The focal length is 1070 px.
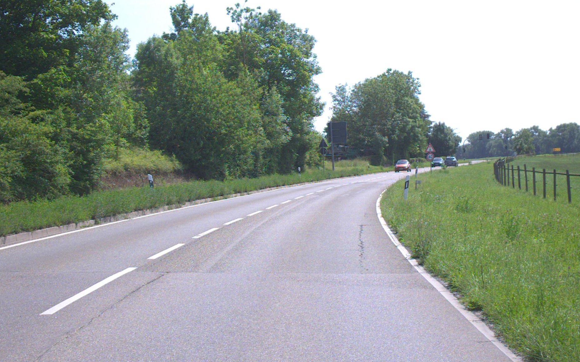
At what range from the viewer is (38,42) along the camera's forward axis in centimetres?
4100

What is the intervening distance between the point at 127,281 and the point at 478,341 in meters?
5.44

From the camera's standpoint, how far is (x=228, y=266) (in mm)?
15189

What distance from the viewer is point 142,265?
49.3 ft

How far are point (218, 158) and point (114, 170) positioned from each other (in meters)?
15.6

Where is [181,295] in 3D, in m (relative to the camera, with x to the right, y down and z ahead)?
(-1.19, 1.25, 11.79)

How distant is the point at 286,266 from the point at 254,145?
5696cm

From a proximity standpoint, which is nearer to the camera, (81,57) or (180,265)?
(180,265)

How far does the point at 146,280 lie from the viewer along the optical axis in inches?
522

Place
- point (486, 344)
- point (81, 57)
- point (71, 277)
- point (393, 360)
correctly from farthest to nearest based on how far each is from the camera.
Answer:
point (81, 57) → point (71, 277) → point (486, 344) → point (393, 360)

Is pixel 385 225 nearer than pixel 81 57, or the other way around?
pixel 385 225

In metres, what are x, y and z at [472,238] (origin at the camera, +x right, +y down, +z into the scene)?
(2.89, 0.91, 16.96)

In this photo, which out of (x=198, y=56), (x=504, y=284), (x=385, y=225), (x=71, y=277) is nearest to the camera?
(x=504, y=284)

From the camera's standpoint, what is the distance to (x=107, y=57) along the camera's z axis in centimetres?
4258

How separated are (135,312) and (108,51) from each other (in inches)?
1243

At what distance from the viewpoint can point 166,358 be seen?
8080mm

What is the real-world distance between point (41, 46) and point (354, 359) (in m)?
34.7

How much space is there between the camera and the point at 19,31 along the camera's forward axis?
41.8 metres

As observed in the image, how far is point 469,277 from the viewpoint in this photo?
12.4 meters

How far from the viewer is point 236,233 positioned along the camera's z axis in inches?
849

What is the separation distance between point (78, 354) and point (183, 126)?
53.2m

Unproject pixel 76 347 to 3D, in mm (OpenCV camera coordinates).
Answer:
(-1700, 1320, 8543)

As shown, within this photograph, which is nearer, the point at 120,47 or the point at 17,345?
the point at 17,345
